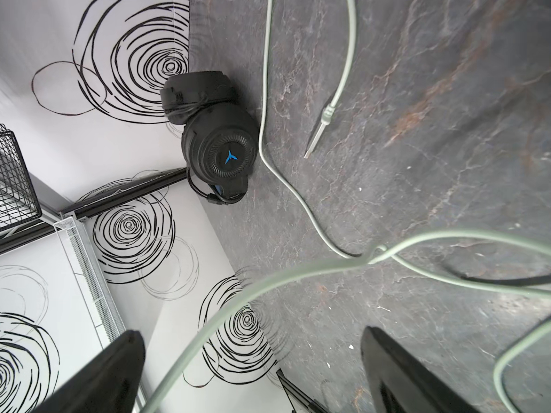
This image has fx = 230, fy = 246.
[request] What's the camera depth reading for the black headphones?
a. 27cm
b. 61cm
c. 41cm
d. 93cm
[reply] a
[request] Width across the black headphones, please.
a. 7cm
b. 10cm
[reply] b
